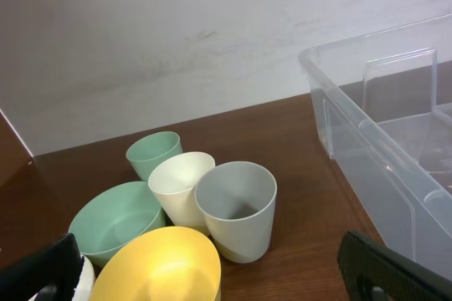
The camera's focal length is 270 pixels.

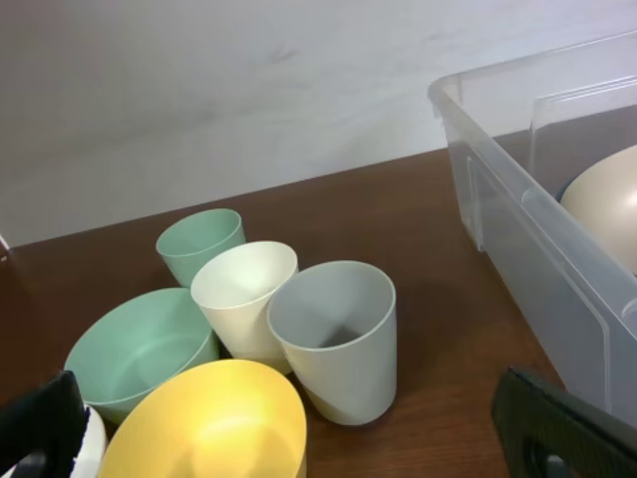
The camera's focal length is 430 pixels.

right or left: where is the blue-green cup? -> left
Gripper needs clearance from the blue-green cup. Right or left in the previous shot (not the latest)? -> right
